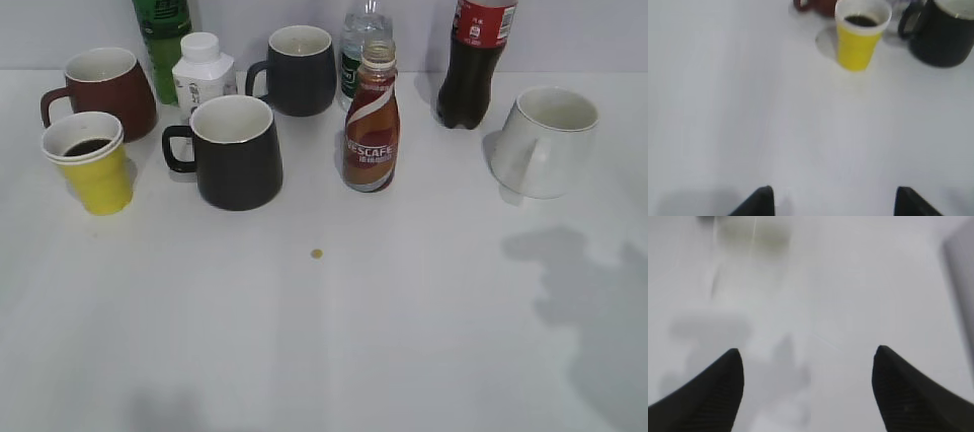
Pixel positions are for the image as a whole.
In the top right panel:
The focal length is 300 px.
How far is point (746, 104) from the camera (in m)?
0.38
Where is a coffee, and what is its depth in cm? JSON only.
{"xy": [861, 20], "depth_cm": 40.6}
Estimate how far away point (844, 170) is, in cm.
34.3
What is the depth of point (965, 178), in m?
0.35
